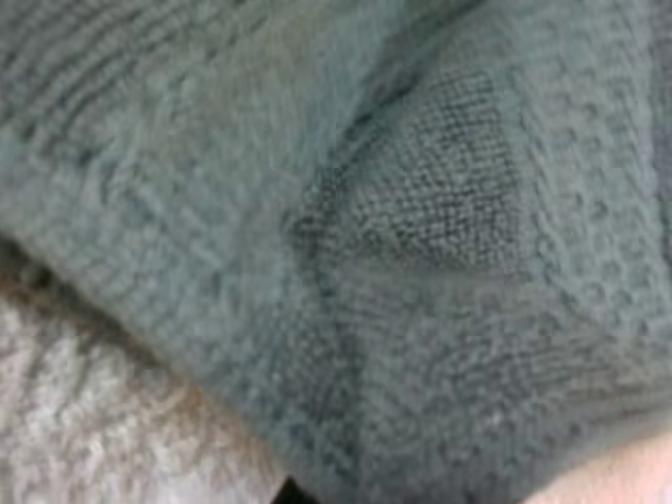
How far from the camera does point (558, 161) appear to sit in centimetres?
13.6

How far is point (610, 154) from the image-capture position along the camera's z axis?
5.67 inches

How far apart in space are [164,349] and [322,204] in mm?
40

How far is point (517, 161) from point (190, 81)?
68 mm

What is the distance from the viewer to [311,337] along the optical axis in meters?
0.105

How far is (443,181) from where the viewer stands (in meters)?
0.122

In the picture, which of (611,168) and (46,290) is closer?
(46,290)

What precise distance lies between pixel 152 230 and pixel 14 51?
2.8cm

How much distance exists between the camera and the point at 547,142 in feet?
0.442

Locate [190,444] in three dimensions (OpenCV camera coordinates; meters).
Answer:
(-0.026, 0.029, 0.104)

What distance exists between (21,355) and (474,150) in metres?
0.086

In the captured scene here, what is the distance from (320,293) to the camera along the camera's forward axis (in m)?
0.111

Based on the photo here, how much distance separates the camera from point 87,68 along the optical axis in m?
0.082

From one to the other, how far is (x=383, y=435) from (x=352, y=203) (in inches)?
1.64

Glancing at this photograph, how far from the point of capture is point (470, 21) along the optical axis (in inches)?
5.27

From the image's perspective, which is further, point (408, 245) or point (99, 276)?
point (408, 245)

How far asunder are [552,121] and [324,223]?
0.056 metres

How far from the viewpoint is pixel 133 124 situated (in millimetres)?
87

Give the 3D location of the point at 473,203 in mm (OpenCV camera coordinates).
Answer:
(24, -12, 124)

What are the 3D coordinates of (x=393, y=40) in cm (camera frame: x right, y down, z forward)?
(0.8, -4.3, 12.4)
